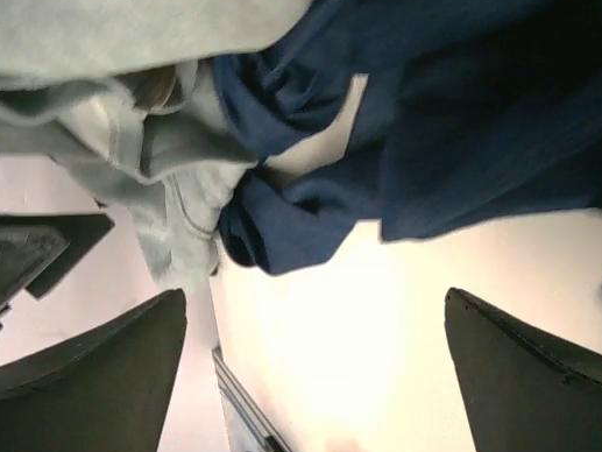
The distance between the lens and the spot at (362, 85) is 27 cm.
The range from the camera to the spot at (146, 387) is 12 cm.
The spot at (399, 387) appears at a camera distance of 31 cm.
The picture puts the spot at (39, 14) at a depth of 18 cm.
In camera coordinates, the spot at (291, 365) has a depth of 47 cm.
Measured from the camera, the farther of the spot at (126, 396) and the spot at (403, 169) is the spot at (403, 169).
